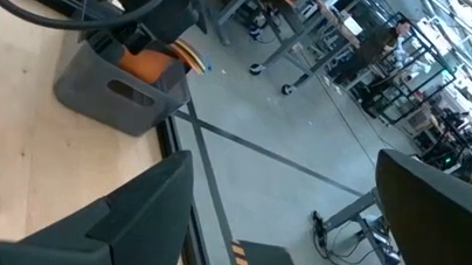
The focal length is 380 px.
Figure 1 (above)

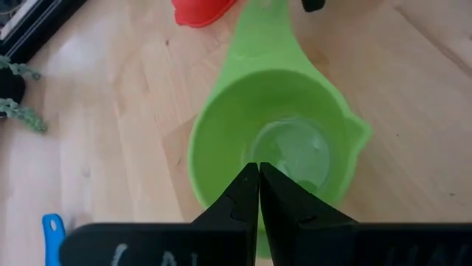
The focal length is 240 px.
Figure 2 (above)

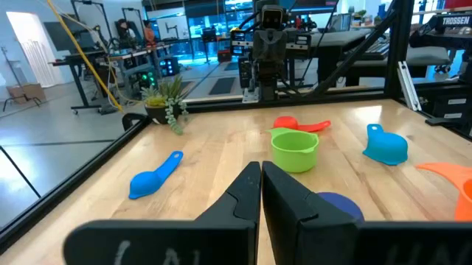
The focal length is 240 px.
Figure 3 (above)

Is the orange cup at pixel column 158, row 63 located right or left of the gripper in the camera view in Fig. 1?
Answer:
Left.
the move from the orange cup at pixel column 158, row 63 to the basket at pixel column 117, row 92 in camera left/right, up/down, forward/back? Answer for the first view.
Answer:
Left: 3.4cm, down: 3.6cm, back: 4.5cm.
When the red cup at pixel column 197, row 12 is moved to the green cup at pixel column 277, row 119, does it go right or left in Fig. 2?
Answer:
Right.
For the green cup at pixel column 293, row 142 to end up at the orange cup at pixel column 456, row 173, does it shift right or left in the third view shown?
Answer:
Right.
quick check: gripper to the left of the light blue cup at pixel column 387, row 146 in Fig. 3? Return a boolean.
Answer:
True
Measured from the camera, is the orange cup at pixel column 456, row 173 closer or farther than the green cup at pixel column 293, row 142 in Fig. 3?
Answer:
Closer.
